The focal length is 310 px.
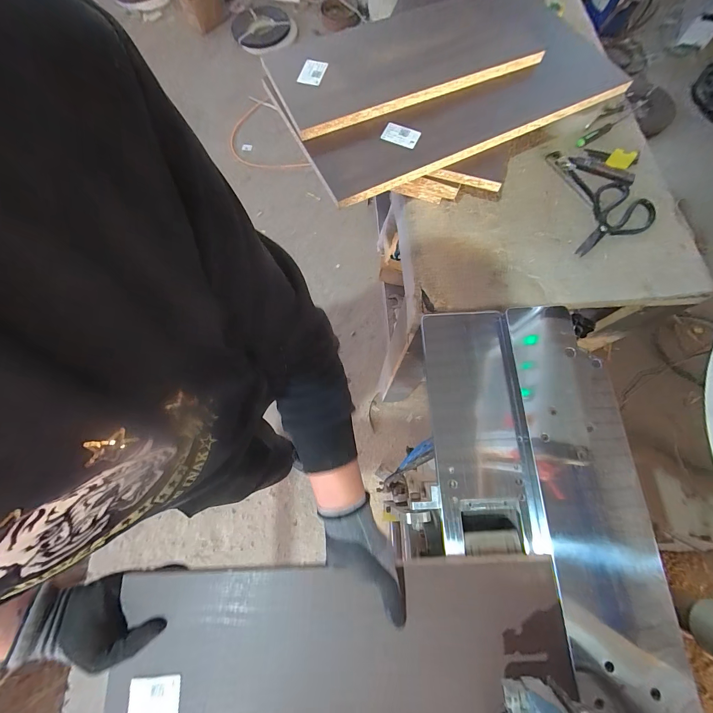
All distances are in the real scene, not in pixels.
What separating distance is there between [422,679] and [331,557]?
17.2 cm

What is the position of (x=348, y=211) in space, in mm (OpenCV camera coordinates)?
(-42, -813, 1758)

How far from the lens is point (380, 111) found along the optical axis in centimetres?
54.2

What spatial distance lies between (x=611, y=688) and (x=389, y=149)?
2.906 feet

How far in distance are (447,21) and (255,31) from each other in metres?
1.884

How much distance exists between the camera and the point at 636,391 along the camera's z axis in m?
1.455

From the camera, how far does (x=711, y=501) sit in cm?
128.9

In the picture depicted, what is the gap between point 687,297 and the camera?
1.785ft

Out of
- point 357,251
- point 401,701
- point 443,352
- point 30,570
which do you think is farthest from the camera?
point 357,251

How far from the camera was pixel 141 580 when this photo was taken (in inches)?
16.16

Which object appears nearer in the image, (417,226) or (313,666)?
(313,666)

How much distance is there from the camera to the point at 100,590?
0.393 meters

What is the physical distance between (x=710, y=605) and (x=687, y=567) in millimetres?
270

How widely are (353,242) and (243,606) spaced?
62.01 inches

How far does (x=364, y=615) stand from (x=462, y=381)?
786 millimetres

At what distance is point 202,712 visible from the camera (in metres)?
0.369

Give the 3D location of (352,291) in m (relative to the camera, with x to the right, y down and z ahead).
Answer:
(-0.020, -0.331, 1.590)

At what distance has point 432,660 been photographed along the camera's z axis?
1.253ft

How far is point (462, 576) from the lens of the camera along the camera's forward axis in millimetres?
407

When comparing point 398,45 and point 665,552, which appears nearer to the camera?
point 398,45

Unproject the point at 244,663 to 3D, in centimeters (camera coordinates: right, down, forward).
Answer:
(-13.7, 37.6, 38.5)

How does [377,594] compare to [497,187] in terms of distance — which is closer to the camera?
[377,594]

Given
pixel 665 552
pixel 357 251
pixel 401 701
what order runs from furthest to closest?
pixel 357 251 > pixel 665 552 > pixel 401 701
